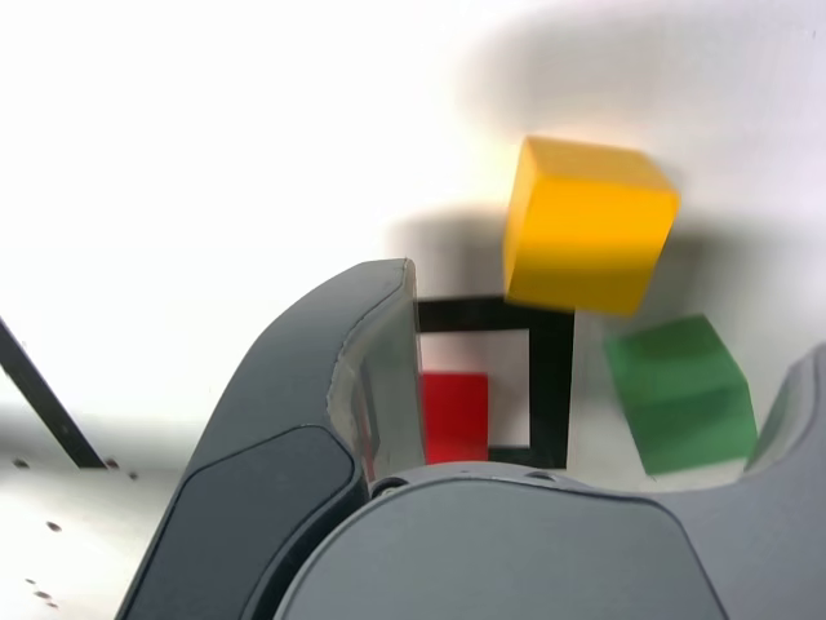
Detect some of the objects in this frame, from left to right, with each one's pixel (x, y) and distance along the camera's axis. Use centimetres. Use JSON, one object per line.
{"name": "red cube", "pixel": [454, 404], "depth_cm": 21.6}
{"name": "yellow cube", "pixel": [587, 226], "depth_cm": 13.8}
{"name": "green cube", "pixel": [685, 401], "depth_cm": 17.2}

